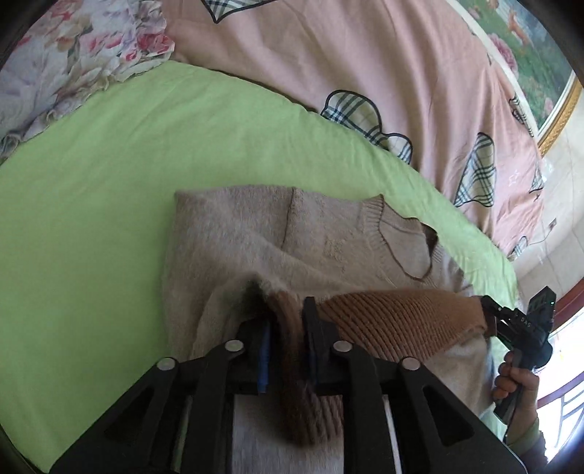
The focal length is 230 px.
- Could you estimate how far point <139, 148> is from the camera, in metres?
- Point <139, 148> appears at a camera distance of 0.152 m.
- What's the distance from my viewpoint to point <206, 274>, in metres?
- The camera sees point <206, 274> at a depth of 0.119 m.
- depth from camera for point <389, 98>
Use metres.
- The camera sees point <389, 98> at a depth of 0.276 m.
